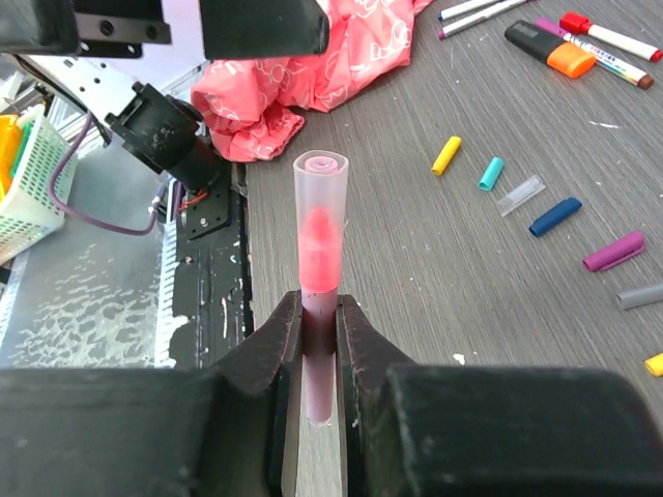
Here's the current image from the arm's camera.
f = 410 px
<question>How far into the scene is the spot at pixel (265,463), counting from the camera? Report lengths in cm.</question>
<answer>Around 6.5 centimetres.</answer>
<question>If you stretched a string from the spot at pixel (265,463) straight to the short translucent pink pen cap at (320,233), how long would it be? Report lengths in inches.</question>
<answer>Around 2.2 inches.</answer>
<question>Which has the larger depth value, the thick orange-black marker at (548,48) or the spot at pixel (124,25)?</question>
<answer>The thick orange-black marker at (548,48).</answer>
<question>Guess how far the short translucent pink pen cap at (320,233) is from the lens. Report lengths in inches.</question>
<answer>Around 4.1 inches.</answer>
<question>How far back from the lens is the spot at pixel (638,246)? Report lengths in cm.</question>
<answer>Around 29.2 centimetres.</answer>
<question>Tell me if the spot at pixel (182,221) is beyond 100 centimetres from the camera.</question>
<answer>No.</answer>
